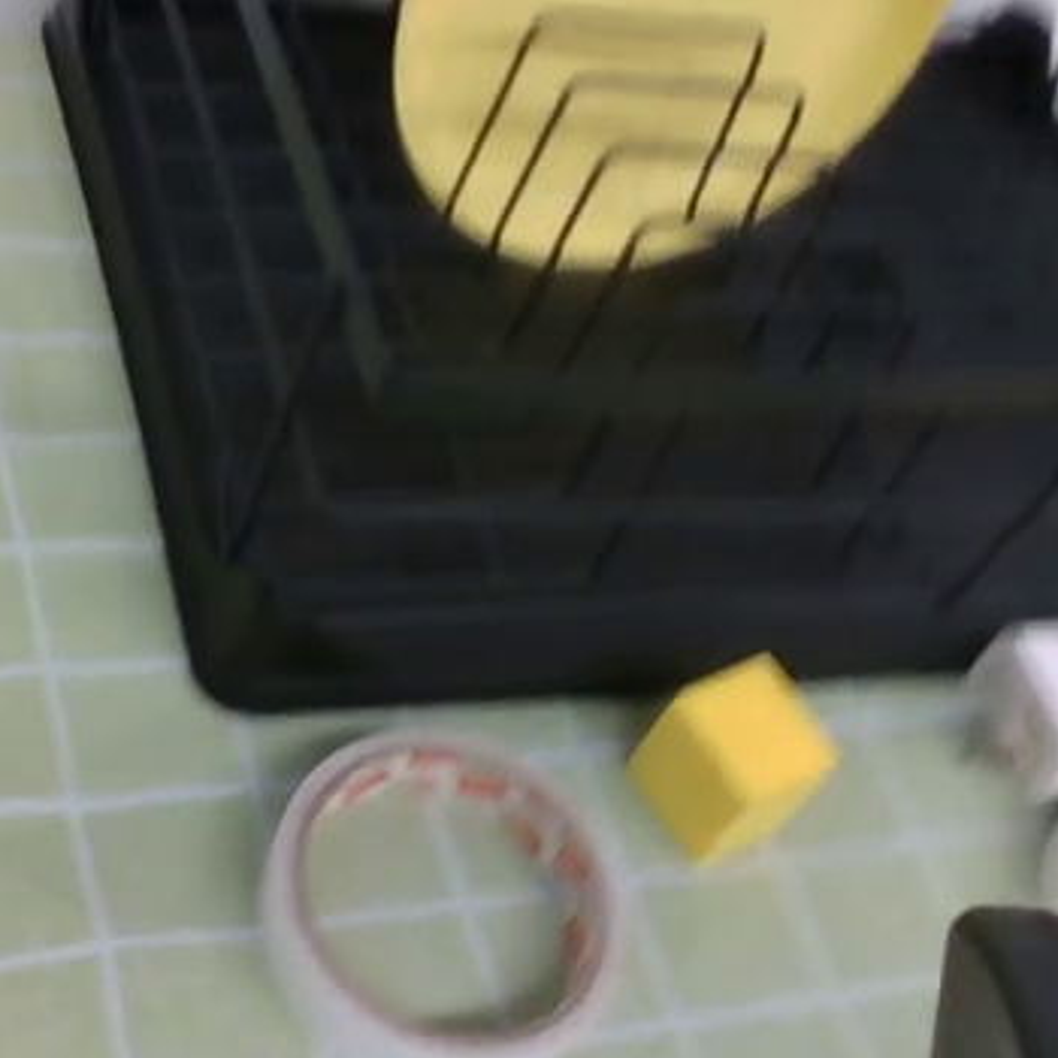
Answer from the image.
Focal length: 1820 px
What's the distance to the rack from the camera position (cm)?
46.7 centimetres
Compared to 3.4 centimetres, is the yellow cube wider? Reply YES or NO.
YES
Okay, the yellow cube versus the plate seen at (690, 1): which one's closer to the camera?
the yellow cube
